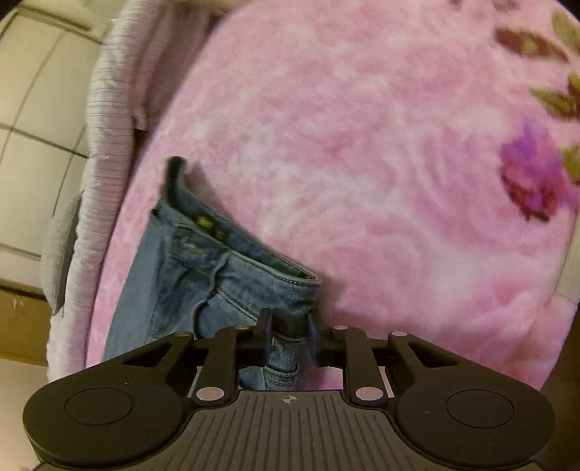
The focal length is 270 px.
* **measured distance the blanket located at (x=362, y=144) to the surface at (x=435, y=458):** 21.0 centimeters.
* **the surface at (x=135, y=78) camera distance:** 54.5 centimeters.
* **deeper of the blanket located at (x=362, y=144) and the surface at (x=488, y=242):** The blanket located at (x=362, y=144).
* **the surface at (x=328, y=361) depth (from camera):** 8.9 centimeters.
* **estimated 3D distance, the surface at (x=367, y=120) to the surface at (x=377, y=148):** 3.3 centimeters.
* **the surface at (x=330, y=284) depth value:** 19.1 centimeters.
